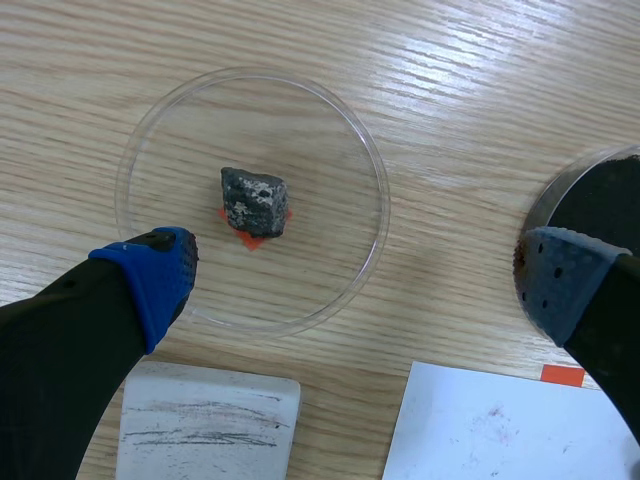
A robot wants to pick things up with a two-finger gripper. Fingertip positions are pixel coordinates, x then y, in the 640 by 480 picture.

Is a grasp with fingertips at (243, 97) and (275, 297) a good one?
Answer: Yes

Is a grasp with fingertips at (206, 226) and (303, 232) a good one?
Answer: Yes

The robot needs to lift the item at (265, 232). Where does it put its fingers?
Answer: [[195, 199], [315, 205]]

